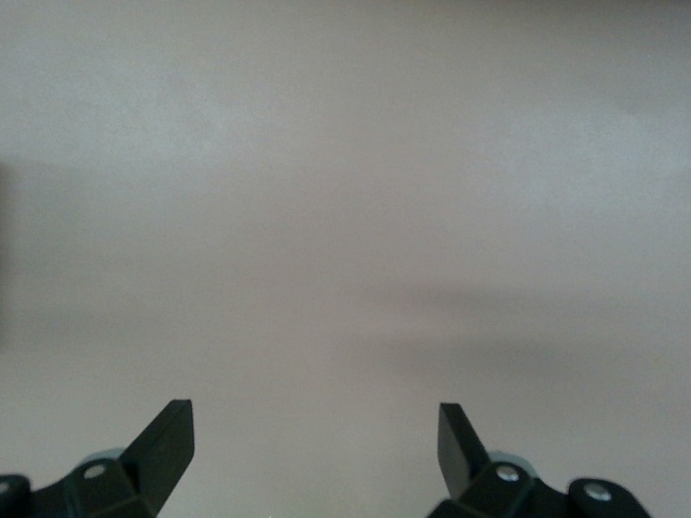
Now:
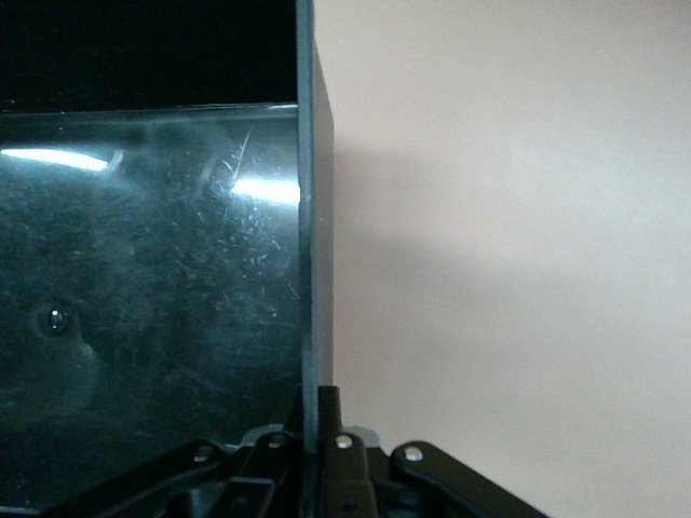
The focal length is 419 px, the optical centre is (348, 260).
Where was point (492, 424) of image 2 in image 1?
[415, 275]
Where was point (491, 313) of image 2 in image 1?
[398, 204]
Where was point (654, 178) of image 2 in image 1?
[483, 106]
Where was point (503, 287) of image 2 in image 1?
[402, 187]
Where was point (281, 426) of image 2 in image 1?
on the gripper
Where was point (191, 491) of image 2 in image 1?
on the gripper
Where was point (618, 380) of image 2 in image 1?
[492, 237]
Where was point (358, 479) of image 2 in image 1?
on the gripper
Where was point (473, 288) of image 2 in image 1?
[383, 190]
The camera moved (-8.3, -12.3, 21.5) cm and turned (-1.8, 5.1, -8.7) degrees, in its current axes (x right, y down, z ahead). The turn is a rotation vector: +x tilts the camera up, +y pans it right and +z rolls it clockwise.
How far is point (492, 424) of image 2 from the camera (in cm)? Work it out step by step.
Same point in image 1: (415, 275)
Lens distortion: small
Corrected for the turn = (415, 275) rotated by (1.8, -5.1, 8.7) degrees = (375, 269)
Parallax in y = 269 - 424 = -155 px
Pixels from centre = 269 - 260 = 9 px
Depth = (focal length * move down - pixels from centre * move ahead) / parallax = (419 * (-12.3) - 9 * 21.5) / (-155) = (-5153.7 - 193.5) / (-155) = -5347.2 / (-155) = 34.5 cm
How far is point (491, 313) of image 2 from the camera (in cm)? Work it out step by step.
Same point in image 1: (398, 204)
Lens distortion: small
Corrected for the turn = (398, 204) rotated by (1.8, -5.1, 8.7) degrees = (370, 196)
Parallax in x = 370 - 491 = -121 px
Pixels from centre = 370 - 348 = 22 px
Depth = (focal length * move right - pixels from centre * move ahead) / parallax = (419 * (-8.3) - 22 * 21.5) / (-121) = (-3477.7 - 473) / (-121) = -3950.7 / (-121) = 32.7 cm
